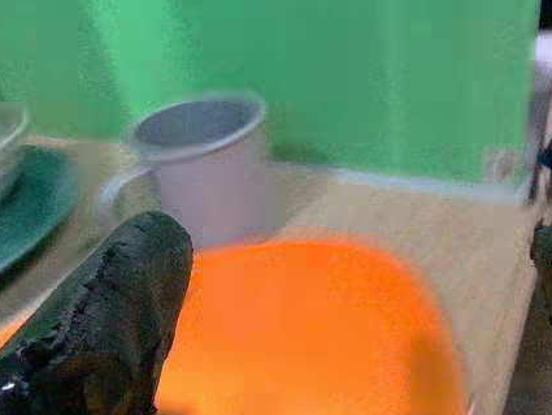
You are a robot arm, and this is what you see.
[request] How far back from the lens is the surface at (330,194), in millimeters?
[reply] 374 mm
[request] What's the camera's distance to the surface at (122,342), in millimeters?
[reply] 72 mm
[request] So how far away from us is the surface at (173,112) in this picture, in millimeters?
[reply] 347 mm
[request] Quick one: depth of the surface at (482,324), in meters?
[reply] 0.255 m
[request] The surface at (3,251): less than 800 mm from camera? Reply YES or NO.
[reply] YES
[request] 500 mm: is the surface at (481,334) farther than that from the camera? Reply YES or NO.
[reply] NO
